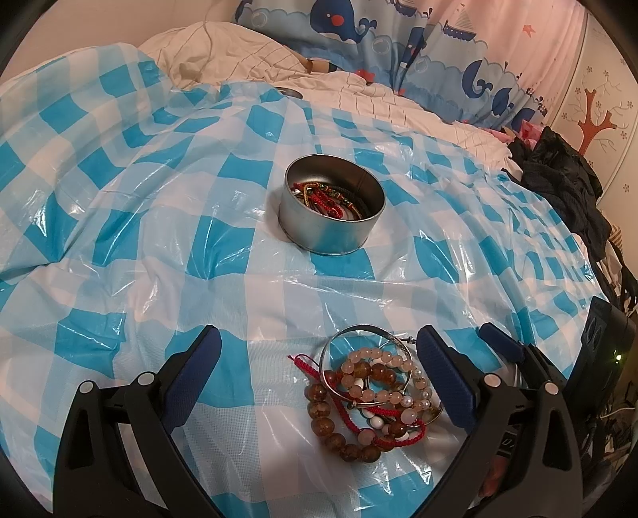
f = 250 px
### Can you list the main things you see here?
A round metal tin, a pile of bracelets, a checked plastic sheet, a patterned curtain, some dark fabric and black gripper parts.

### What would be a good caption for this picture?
A gripper approaches a pile of bracelets beside a metal tin on a checked plastic sheet.

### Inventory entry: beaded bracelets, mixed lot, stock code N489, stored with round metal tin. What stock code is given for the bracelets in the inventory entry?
Stock code N489

### Of the two, the spot at pixel column 145, row 192 and the round tin at column 333, row 205, which is closest to the camera?
the spot at pixel column 145, row 192

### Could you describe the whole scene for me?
A shiny blue and white checked plastic sheet is spread over what looks like a bed, with cream bedding showing behind it. A round metal tin with some red items inside stands on the sheet, and a pile of beaded and metal bracelets lies nearer the camera between black gripper jaws. A curtain printed with whales and boats hangs in the background.

